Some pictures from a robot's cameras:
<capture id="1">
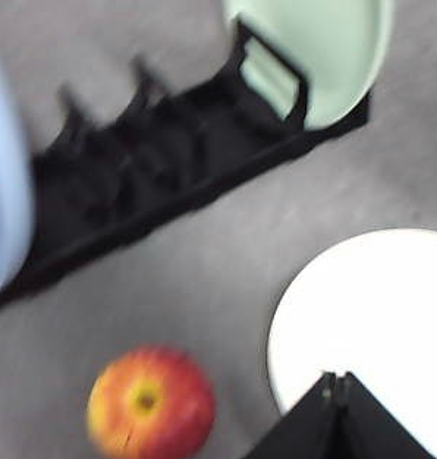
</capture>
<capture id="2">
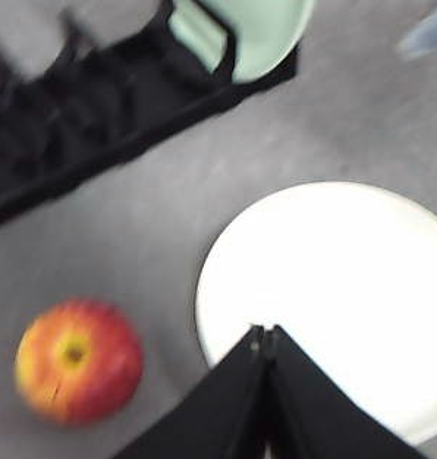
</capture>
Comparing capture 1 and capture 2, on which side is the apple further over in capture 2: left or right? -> Left
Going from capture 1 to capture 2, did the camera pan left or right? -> Right
